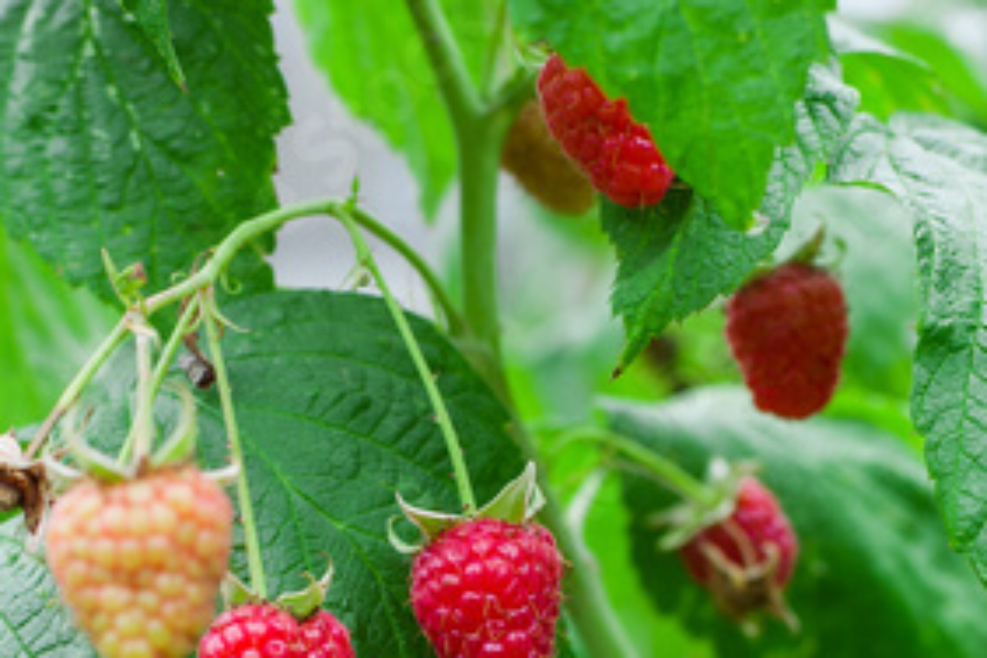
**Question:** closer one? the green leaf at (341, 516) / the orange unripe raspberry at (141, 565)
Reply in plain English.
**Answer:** Of the green leaf at (341, 516) and the orange unripe raspberry at (141, 565), nearest the camera position is the orange unripe raspberry.

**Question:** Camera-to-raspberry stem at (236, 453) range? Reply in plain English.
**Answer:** From the lens, the raspberry stem at (236, 453) is about 270 mm away.

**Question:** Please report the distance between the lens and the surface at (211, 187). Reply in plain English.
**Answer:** By my estimate, the surface at (211, 187) is 334 mm from the camera.

